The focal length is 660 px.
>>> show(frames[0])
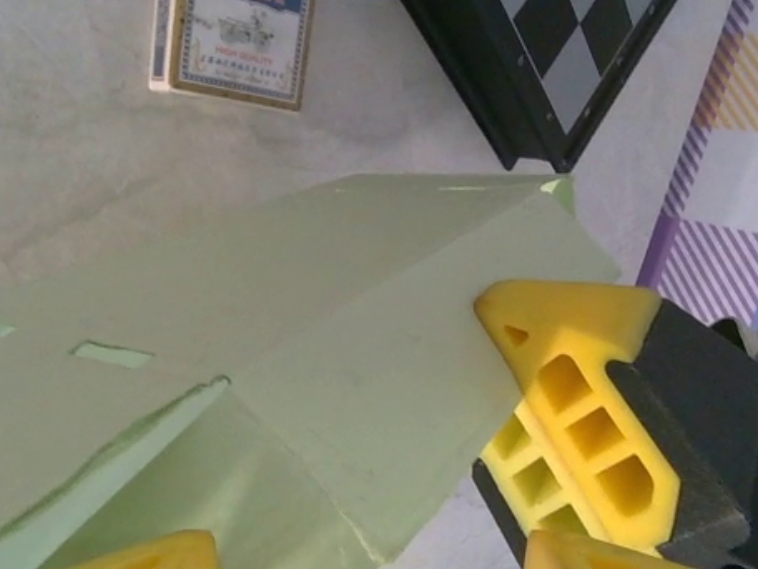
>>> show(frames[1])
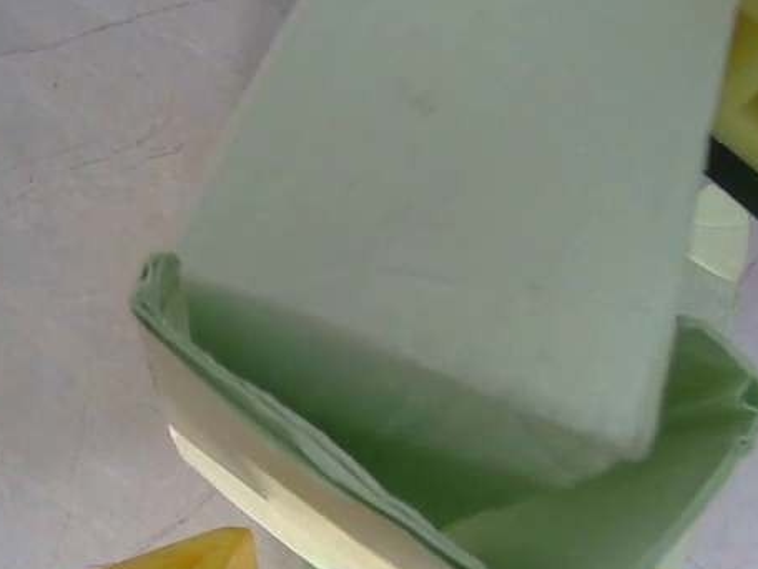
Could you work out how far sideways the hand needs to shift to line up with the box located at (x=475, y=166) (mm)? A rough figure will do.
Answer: 8 to the right
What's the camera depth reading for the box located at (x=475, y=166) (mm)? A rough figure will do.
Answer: 53
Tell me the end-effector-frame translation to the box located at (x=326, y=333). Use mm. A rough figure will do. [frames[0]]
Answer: 8 to the left, 17 up, 39 forward
